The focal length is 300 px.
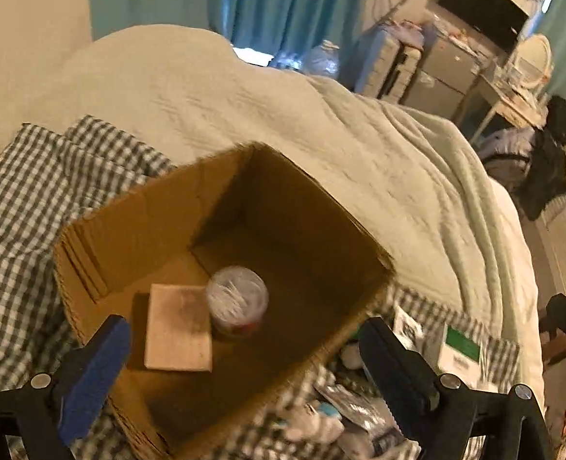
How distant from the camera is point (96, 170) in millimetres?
378

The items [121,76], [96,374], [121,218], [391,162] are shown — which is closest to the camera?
[96,374]

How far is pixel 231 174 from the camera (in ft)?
1.153

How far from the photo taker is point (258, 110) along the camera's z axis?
0.576 m

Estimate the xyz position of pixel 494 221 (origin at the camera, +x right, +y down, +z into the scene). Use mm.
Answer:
(500, -21, 569)

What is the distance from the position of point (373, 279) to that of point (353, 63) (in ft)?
7.179

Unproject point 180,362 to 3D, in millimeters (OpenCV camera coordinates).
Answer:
(-106, 142, 281)

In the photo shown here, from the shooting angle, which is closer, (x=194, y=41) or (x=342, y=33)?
(x=194, y=41)

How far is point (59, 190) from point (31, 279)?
148mm

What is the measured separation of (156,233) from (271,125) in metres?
0.348

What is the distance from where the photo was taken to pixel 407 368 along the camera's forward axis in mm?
82

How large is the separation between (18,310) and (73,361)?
12.15 inches

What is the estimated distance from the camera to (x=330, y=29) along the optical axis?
1827 mm

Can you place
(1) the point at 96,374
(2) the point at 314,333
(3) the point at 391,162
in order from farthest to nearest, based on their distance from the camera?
1. (3) the point at 391,162
2. (2) the point at 314,333
3. (1) the point at 96,374

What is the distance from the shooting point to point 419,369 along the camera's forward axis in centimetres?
8.0

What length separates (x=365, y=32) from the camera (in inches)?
70.77

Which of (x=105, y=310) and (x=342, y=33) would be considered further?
(x=342, y=33)

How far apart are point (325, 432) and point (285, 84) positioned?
2.297 ft

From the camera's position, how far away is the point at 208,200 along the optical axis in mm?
353

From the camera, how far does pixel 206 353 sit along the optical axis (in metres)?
0.293

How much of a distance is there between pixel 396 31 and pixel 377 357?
218.3cm

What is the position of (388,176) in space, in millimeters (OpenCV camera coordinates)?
(221, -110, 589)

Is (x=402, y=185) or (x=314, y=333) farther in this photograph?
(x=402, y=185)
